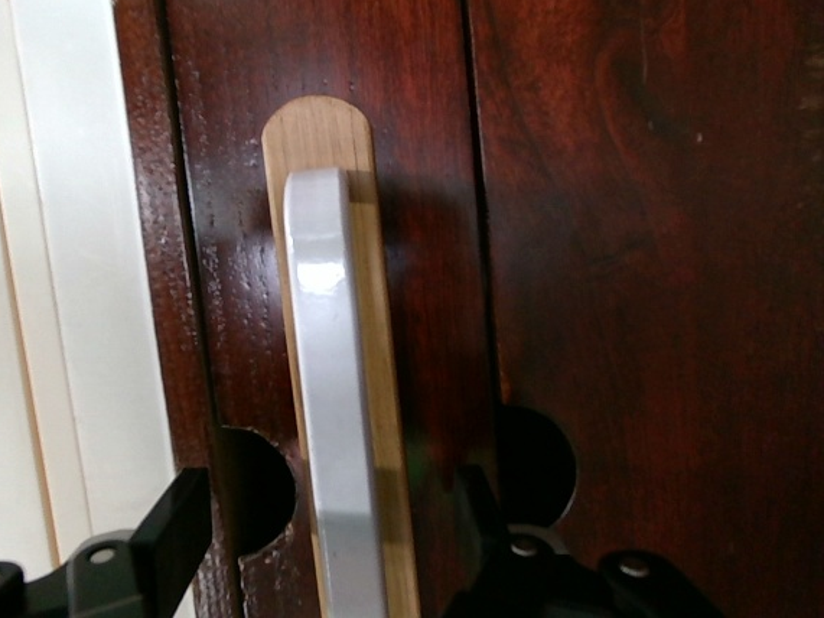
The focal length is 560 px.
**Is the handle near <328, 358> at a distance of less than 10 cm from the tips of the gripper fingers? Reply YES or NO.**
YES

